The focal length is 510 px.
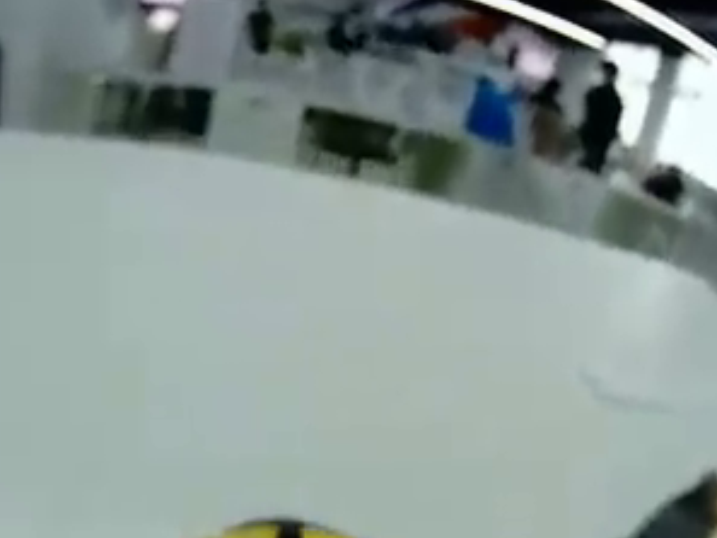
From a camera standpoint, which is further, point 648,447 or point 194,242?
point 194,242

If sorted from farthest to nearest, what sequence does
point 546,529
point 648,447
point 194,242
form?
point 194,242 → point 648,447 → point 546,529

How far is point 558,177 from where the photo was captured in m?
2.332

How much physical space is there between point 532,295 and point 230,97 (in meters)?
1.791

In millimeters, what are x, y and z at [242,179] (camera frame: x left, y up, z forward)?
(187, 149, 821)

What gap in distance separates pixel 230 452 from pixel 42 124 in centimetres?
255.1

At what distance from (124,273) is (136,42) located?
2112 mm

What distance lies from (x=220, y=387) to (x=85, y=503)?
140 mm

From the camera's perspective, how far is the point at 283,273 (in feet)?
1.804

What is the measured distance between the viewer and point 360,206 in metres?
0.835

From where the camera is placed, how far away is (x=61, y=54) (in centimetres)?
218.4

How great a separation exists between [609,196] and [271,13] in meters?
4.766

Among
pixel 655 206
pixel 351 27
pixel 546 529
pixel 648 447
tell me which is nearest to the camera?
pixel 546 529

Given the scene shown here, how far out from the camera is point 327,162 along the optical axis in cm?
330.9

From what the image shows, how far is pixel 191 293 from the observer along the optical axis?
1.525ft

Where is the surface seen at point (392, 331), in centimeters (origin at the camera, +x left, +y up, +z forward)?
(-3.3, -6.0, 49.7)

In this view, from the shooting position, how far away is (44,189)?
0.608m

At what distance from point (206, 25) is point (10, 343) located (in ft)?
6.823

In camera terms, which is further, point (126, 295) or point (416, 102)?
point (416, 102)

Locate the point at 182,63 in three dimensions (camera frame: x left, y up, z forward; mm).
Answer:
(754, 934, 2072)

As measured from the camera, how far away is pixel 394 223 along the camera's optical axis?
2.636 ft

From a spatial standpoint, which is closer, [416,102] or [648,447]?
[648,447]

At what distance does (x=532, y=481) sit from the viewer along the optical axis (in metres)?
0.349
